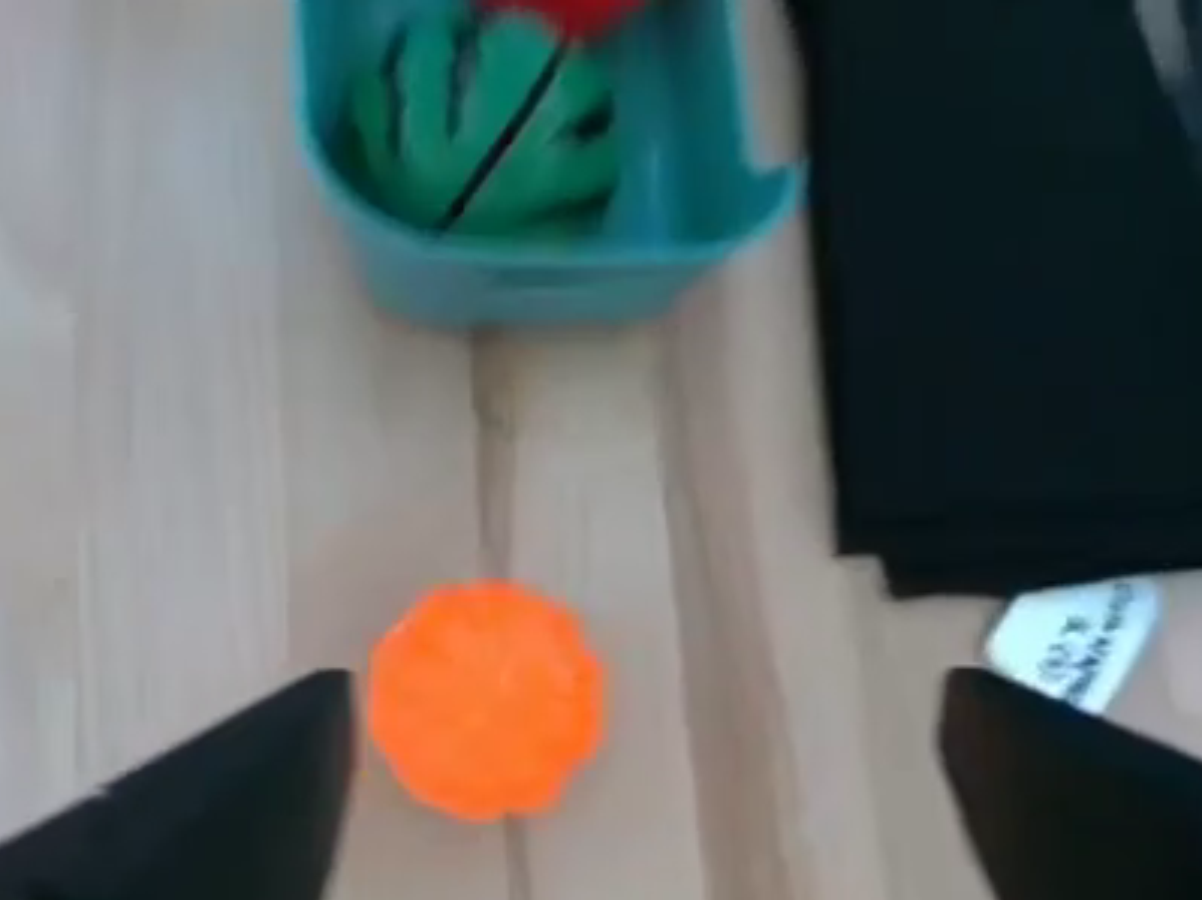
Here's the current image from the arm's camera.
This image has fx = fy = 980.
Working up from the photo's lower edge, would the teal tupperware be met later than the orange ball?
yes
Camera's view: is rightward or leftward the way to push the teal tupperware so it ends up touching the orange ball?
leftward
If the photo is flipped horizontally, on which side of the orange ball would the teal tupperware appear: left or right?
left
